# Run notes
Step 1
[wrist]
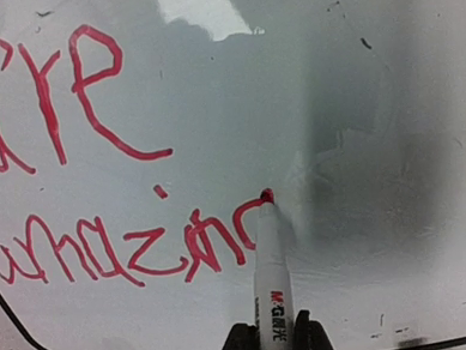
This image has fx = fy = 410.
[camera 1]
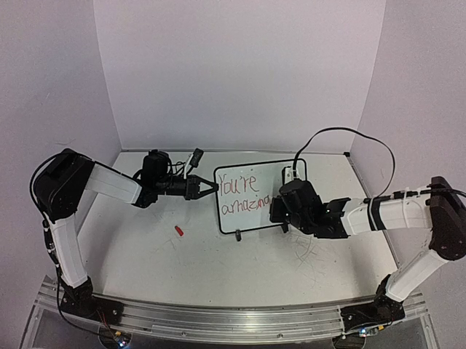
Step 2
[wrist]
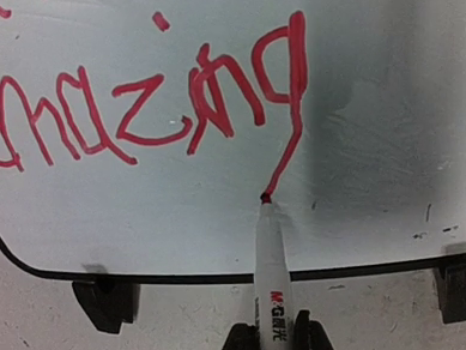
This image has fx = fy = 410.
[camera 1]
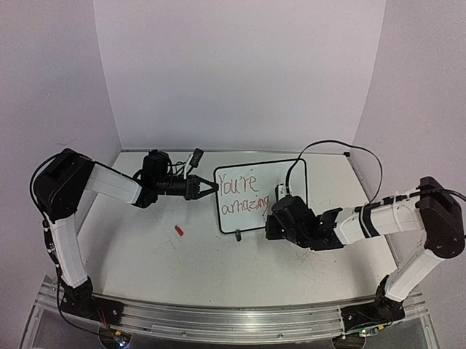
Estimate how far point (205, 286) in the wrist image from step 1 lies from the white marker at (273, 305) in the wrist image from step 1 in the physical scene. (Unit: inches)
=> ~2.9 inches
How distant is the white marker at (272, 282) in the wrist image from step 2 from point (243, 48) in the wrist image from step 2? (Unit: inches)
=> ~2.5 inches
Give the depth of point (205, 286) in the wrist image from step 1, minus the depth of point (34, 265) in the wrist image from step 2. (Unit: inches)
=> -1.0 inches
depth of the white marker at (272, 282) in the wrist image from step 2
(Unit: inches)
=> ~4.2 inches
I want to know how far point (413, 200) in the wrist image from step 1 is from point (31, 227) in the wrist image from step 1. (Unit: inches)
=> ~6.2 inches
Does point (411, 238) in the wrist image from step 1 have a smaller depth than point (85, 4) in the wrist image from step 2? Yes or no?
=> no
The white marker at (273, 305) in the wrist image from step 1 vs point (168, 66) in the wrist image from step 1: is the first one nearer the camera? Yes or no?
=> yes
